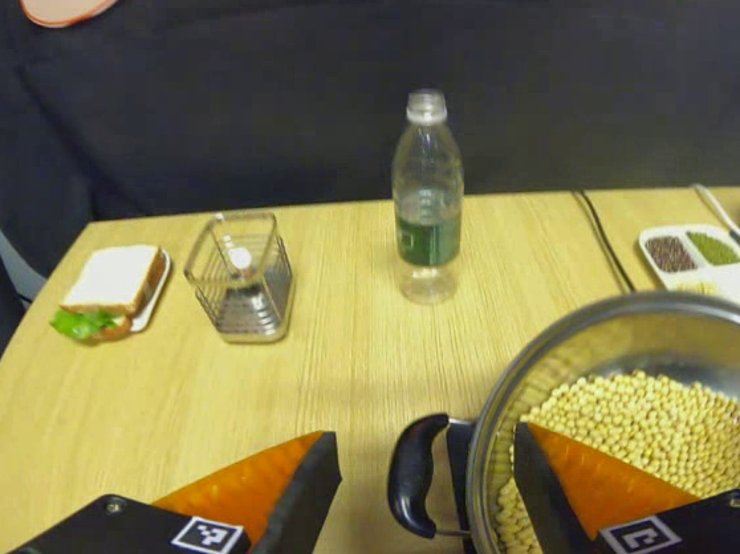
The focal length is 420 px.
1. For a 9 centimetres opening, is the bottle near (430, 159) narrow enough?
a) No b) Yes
b) Yes
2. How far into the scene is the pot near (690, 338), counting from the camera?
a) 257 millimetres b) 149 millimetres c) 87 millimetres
a) 257 millimetres
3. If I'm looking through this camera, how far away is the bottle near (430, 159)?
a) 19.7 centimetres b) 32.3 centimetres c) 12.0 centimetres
b) 32.3 centimetres
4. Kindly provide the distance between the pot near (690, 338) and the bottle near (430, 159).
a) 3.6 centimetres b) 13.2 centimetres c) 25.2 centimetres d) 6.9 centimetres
c) 25.2 centimetres
